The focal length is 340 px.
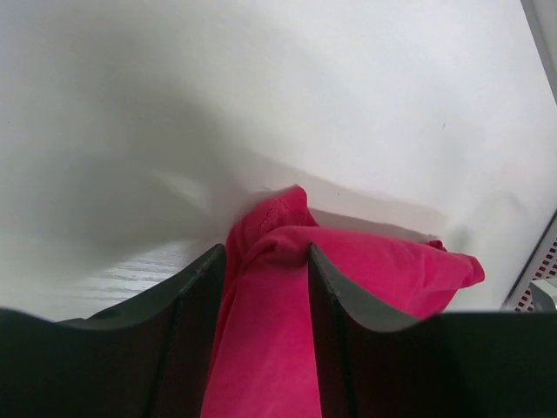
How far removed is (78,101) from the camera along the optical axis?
10.7cm

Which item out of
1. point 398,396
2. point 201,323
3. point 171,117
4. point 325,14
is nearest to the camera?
point 398,396

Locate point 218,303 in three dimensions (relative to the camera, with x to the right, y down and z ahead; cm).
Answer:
(-2.3, 3.4, 12.8)

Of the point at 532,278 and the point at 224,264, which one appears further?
the point at 532,278

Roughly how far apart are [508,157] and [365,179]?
0.214 metres

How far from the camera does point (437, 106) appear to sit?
0.228m

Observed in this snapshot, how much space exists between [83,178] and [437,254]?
0.204 metres

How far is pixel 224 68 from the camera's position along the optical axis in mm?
132

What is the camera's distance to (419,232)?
0.908ft

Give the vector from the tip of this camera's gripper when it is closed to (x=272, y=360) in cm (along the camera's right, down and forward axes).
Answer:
(0.3, 6.2, 3.2)

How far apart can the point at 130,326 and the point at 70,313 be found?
0.091 meters

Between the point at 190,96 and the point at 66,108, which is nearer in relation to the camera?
the point at 66,108

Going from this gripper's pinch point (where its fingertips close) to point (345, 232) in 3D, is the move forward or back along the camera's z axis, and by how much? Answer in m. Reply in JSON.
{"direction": "forward", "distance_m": 0.030}

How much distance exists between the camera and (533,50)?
0.281 meters

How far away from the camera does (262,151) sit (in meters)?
0.156

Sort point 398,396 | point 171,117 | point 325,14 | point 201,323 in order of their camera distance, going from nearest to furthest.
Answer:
point 398,396 < point 201,323 < point 171,117 < point 325,14

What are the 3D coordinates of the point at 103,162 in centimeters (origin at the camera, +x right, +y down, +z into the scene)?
(-6.1, -1.7, 11.8)

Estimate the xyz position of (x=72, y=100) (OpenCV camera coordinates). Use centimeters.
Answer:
(-6.5, -3.5, 10.6)

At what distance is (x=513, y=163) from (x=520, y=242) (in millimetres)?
182

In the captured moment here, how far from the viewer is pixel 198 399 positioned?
0.102m

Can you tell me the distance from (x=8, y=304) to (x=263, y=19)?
0.457 feet

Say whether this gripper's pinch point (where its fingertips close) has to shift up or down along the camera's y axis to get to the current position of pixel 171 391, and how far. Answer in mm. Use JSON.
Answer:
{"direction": "down", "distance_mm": 23}

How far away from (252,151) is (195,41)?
0.165 ft

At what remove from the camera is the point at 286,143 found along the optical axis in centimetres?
16.3

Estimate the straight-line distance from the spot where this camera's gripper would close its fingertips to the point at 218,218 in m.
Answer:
0.026

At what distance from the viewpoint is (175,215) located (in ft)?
0.467

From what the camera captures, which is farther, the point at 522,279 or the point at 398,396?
the point at 522,279
